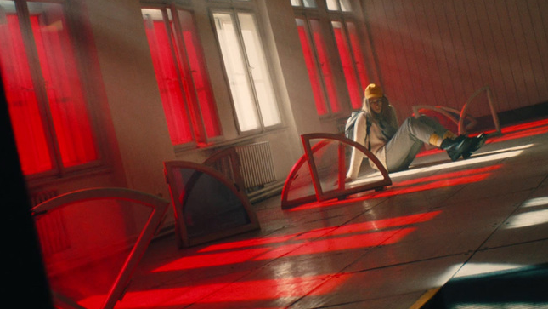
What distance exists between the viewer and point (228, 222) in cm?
686

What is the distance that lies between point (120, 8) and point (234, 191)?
2.31 metres

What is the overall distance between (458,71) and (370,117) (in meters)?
6.65

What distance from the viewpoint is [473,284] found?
2794 mm

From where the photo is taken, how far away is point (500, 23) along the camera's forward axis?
1421 centimetres

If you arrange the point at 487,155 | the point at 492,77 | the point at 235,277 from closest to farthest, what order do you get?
the point at 235,277
the point at 487,155
the point at 492,77

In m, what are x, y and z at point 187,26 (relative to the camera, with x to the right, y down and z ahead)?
(-1.00, -1.47, 9.18)

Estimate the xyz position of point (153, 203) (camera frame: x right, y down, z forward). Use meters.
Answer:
(-0.70, 0.28, 4.74)

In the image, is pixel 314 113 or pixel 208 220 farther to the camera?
pixel 314 113

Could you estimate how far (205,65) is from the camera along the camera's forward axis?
30.5 feet

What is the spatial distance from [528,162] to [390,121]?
198 cm

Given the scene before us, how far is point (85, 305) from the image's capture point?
4.91 meters

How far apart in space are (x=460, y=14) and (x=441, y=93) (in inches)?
58.2

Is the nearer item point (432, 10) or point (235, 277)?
point (235, 277)

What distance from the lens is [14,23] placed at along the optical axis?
6758mm

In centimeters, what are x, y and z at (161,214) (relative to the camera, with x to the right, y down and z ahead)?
(-67, 35, 483)

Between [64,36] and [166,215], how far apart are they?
1.99 metres

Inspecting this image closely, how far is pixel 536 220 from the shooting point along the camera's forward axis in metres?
4.13

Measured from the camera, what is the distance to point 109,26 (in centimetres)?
758

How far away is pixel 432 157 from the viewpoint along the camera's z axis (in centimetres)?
988

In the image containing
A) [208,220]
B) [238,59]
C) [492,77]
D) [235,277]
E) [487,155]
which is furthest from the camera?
[492,77]

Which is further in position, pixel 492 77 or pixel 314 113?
pixel 492 77

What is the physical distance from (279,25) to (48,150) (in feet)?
16.9
